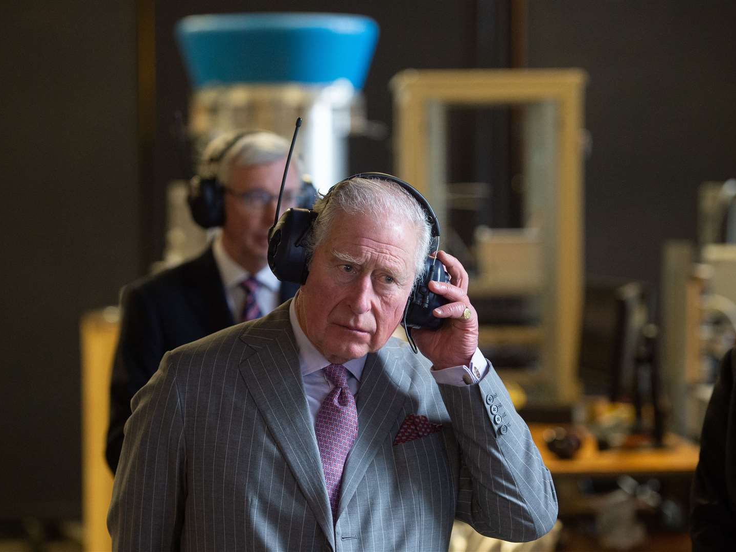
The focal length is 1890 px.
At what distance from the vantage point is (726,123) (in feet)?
36.7

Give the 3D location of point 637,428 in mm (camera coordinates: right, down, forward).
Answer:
(1100, 621, 7709)

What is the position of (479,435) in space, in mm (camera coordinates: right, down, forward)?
(171, 245, 2898)

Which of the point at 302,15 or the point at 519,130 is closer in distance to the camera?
the point at 302,15

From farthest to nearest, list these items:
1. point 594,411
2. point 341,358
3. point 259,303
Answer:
point 594,411 → point 259,303 → point 341,358

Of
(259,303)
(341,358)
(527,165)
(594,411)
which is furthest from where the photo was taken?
(527,165)

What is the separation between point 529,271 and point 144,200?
274cm

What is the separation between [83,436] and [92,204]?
4.45 ft

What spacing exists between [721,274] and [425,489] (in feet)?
20.1

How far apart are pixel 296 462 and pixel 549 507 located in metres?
0.46

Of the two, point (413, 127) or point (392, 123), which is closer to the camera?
point (413, 127)

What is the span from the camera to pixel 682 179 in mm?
11152

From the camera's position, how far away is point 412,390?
3.08 metres

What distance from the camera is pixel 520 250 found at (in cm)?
930

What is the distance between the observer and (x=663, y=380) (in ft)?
28.3

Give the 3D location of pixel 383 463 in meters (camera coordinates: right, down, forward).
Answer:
(0.02, 0.29, 2.93)

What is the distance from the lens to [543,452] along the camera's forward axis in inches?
293

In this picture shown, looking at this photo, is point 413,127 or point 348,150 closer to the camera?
point 413,127

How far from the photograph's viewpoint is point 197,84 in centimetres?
927

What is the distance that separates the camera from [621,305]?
7.76 meters

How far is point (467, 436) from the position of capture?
2929 millimetres

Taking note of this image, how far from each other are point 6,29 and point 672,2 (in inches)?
152

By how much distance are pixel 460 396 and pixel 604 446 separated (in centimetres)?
453
